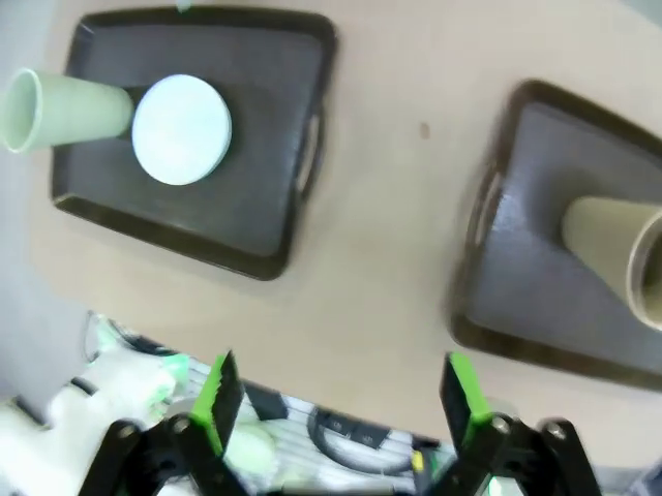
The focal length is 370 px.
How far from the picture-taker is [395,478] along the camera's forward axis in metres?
0.657

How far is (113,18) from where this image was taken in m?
0.363

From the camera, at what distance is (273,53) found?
0.358 metres

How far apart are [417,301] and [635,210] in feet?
0.809

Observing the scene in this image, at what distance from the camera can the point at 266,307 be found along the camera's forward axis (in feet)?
1.452

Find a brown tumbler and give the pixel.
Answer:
(622, 253)

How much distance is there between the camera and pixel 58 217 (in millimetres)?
480

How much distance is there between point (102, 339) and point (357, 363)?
58.2 centimetres

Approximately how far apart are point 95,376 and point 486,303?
0.637 m

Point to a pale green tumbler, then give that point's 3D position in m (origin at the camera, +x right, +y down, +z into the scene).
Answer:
(63,106), at (-0.264, -0.146, 0.281)

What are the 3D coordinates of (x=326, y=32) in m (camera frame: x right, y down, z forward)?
(-0.006, -0.222, 0.329)

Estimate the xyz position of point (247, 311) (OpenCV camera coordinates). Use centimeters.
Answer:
(-10.4, 6.9, 44.9)

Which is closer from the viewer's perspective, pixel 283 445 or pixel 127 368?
pixel 127 368

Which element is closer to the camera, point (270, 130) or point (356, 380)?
point (270, 130)

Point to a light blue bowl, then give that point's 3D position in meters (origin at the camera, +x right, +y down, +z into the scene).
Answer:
[182, 128], at (-0.152, -0.129, 0.346)

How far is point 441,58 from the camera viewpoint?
1.085 feet

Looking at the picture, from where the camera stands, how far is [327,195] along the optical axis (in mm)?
393

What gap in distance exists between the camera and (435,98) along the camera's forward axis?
34.4cm

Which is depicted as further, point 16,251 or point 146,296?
point 16,251

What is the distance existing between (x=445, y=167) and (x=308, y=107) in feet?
0.498
